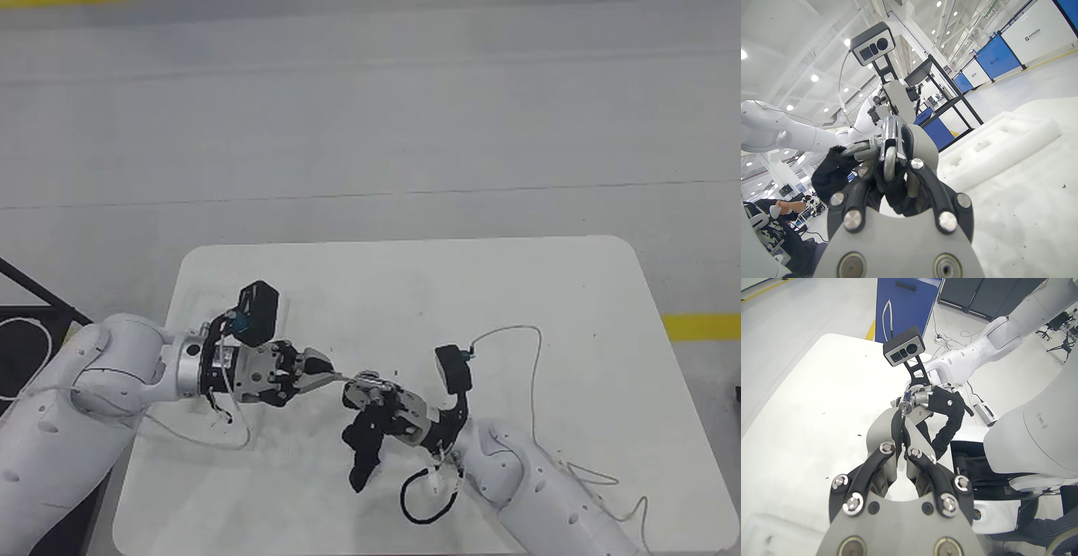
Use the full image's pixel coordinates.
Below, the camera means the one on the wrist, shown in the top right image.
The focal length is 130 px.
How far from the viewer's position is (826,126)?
6715 mm

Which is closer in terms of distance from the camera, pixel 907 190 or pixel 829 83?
pixel 907 190

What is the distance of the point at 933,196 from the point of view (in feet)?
0.23

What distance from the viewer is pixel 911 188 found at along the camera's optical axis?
93 millimetres

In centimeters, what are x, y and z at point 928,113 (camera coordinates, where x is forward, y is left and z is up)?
(206.0, -38.6, 34.7)

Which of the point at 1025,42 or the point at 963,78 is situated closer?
the point at 1025,42

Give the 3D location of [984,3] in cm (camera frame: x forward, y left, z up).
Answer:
(433.8, -314.5, 512.0)

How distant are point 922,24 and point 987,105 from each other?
176.52 inches

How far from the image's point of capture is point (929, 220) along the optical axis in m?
0.06

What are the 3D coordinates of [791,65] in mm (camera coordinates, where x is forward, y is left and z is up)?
(3703, 3526, 2153)

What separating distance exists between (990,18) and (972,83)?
2944 mm

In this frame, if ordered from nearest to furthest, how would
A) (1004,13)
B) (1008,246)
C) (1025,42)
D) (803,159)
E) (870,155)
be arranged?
(870,155) → (1008,246) → (1025,42) → (1004,13) → (803,159)

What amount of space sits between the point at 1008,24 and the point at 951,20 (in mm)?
3636

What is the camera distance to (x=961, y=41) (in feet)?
17.42

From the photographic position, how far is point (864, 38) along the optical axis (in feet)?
0.59

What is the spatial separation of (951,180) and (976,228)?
0.379 feet

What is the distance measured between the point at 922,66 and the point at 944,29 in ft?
19.20

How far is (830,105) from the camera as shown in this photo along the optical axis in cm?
610.5

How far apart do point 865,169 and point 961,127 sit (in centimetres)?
258.7

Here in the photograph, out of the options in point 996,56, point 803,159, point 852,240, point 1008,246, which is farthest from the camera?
point 803,159

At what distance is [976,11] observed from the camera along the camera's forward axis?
15.426 ft

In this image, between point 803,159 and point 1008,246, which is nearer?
point 1008,246

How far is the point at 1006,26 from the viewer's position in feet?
8.00
